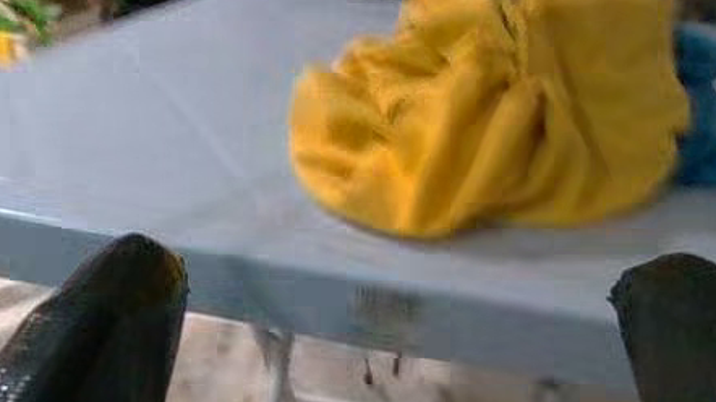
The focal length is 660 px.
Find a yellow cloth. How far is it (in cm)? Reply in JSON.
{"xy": [525, 101], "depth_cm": 31.6}
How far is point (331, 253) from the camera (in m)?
0.318
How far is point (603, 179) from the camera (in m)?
0.346
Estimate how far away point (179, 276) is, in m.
0.100
